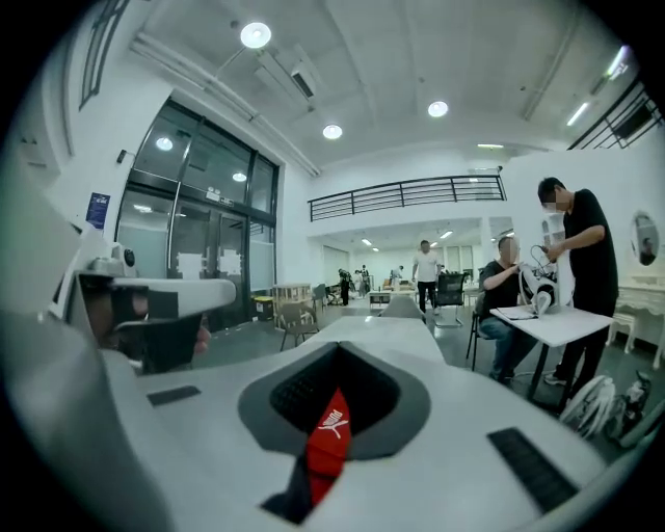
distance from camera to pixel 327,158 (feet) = 15.7
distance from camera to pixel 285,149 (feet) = 12.6
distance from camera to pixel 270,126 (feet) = 9.7
